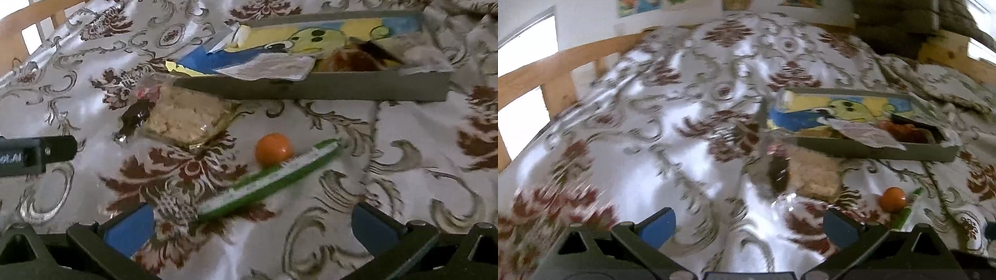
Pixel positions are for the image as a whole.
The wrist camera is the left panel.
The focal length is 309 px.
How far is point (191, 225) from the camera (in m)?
0.222
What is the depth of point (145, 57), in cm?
54.3
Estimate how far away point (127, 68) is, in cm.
50.5
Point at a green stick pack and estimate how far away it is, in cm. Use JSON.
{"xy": [270, 180], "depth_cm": 24.4}
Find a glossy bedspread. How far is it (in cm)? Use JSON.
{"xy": [393, 197], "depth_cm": 18.1}
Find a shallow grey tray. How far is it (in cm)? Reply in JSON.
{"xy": [331, 89], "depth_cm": 32.1}
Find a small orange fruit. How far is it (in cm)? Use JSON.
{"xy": [274, 149], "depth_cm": 26.8}
